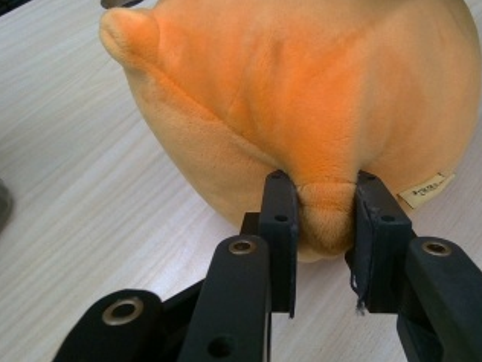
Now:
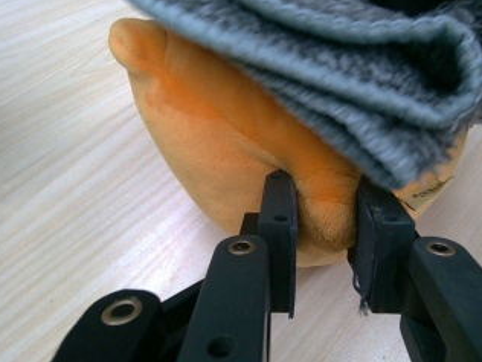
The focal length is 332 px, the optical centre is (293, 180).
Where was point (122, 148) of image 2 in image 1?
[132, 149]
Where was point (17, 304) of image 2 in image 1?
[45, 301]
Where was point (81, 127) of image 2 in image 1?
[93, 134]
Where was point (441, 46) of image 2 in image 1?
moved
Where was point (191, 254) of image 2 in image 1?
[203, 241]
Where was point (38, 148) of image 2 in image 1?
[56, 157]
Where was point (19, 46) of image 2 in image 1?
[33, 67]
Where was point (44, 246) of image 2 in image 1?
[66, 246]
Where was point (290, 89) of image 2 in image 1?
moved
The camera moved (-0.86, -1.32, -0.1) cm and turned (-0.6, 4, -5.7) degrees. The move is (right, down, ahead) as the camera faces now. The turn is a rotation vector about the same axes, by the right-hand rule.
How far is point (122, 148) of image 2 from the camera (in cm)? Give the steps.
Same point in image 1: (132, 149)
Lens distortion: small
With the camera's turn undone = (132, 149) rotated by (0.6, -4, 5.7) degrees = (106, 127)
Parallax in y = 127 - 148 = -21 px
Pixels from centre = 127 - 180 = -53 px
Depth = (focal length * move down - pixels from centre * move ahead) / parallax = (332 * (-1.32) - (-53) * (-0.1)) / (-21) = (-438.24 - 5.3) / (-21) = -443.54 / (-21) = 21.1 cm
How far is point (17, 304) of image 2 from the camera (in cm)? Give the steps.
Same point in image 1: (45, 301)
Lens distortion: small
With the camera's turn undone = (45, 301) rotated by (0.6, -4, 5.7) degrees = (-4, 276)
Parallax in y = 276 - 304 = -28 px
Pixels from centre = 276 - 180 = 96 px
Depth = (focal length * move down - pixels from centre * move ahead) / parallax = (332 * (-1.32) - 96 * (-0.1)) / (-28) = (-438.24 - (-9.6)) / (-28) = -428.64 / (-28) = 15.3 cm
